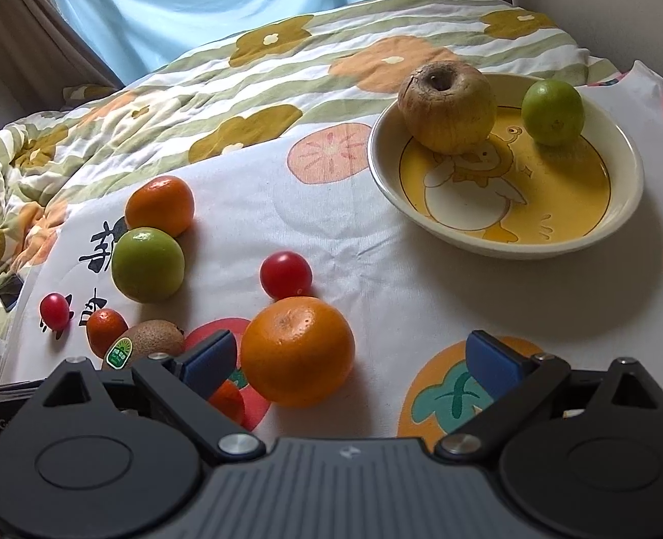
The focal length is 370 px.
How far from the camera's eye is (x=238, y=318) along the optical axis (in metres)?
0.246

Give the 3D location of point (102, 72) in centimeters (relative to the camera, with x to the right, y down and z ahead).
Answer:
(-104.8, -86.2, 131.1)

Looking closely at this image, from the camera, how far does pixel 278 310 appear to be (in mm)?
191

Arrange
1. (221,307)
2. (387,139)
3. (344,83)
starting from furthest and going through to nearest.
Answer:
(344,83) → (387,139) → (221,307)

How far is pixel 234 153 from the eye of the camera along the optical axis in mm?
362

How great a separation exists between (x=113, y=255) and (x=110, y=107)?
3.419 feet

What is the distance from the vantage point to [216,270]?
10.82 inches

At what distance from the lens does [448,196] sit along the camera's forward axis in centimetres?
25.3

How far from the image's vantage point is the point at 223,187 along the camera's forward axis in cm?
33.3

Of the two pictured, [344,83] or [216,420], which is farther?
[344,83]

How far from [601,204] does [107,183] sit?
0.976 metres

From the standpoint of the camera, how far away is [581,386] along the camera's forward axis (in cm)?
7.6

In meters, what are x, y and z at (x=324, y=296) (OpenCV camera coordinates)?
(-0.005, 0.017, 0.239)

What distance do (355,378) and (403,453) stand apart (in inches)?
5.90

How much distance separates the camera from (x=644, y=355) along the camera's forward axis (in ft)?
0.518

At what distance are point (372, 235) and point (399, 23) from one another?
0.916 m

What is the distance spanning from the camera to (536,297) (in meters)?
0.200

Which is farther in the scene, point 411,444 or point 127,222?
point 127,222

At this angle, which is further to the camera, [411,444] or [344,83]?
[344,83]

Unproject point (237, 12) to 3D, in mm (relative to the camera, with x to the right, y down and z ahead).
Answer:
(-401, -1047, 1266)

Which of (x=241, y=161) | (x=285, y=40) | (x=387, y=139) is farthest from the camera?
(x=285, y=40)

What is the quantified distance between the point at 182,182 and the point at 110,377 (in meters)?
0.240

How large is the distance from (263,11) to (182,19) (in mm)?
348
